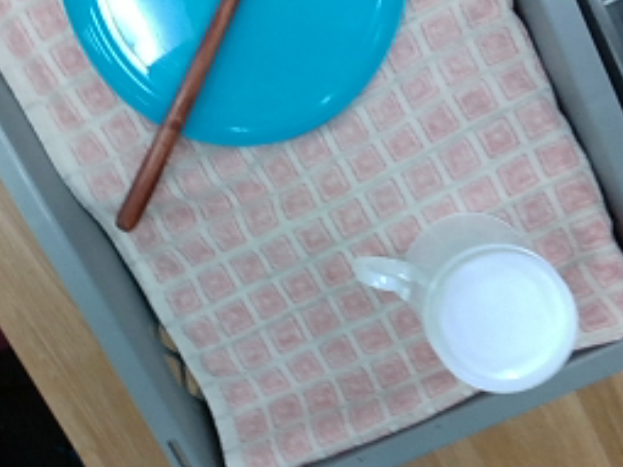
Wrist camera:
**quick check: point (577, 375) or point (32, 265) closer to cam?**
Point (577, 375)

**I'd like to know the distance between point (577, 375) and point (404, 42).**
19.7 cm

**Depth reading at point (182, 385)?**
44.7 cm

